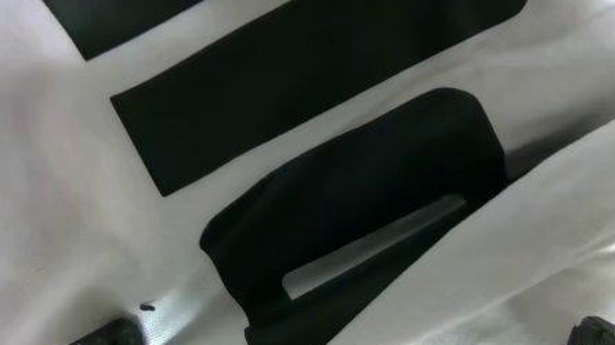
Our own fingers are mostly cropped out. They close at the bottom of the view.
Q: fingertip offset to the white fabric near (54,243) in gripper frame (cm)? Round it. Travel 6 cm to the left, 2 cm up and 1 cm forward.
